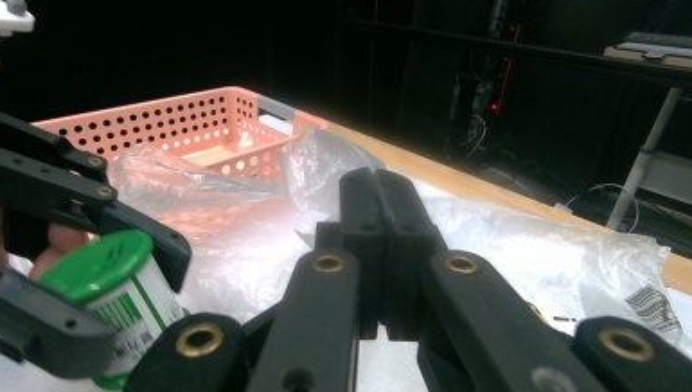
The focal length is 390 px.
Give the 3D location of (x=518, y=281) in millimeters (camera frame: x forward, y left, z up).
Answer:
(327, -143, -71)

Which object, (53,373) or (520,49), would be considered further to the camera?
(520,49)

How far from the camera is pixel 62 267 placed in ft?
0.426

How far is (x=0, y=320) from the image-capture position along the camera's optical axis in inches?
4.26

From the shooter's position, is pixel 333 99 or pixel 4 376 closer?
pixel 4 376

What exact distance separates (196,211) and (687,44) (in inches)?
51.14

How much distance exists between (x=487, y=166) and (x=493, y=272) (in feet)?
6.470

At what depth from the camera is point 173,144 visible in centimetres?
51.3

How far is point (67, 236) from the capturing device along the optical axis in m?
0.164

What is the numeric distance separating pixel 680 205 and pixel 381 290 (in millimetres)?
1762

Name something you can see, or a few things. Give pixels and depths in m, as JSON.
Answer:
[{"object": "basket", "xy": [184, 124], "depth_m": 0.514}, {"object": "jar", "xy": [108, 272], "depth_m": 0.121}]

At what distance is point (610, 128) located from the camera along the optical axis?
146.4 cm

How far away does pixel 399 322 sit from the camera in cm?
8.3

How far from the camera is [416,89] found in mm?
1583

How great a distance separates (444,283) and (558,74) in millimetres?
1827

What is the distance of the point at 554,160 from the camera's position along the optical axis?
1.698 meters

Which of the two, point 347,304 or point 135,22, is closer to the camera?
point 347,304

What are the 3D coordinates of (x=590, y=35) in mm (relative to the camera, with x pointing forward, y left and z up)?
(1570, -986, 650)
